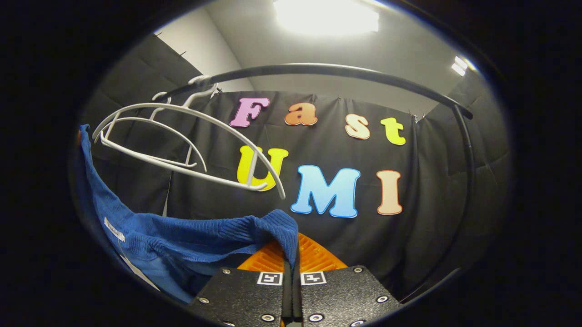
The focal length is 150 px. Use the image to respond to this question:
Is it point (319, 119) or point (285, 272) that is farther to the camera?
point (319, 119)

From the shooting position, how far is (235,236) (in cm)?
12.1

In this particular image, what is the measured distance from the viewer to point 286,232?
4.37 inches

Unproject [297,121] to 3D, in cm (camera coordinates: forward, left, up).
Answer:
(85.7, -3.3, 31.2)

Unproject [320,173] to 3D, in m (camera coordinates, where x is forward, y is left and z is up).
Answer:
(0.695, -0.138, -0.036)

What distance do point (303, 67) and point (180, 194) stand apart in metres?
0.906

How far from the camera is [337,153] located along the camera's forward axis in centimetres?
73.5

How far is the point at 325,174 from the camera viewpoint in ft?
2.276

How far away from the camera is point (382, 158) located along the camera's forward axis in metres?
0.687

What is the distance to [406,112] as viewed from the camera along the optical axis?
0.799 m

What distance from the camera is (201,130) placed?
871mm

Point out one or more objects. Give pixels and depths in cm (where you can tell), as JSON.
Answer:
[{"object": "post", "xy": [468, 172]}, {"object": "black rail", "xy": [345, 72], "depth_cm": 12.1}, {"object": "garment", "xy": [191, 236], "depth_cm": 12.1}, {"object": "hangers", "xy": [182, 141]}]

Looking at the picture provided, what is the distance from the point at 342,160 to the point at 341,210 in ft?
0.936

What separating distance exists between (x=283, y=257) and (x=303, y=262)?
1.6cm

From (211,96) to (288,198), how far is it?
3.954ft

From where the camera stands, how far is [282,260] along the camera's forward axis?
0.084 meters

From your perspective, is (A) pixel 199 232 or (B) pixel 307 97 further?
(B) pixel 307 97

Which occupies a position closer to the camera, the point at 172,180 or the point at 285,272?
the point at 285,272
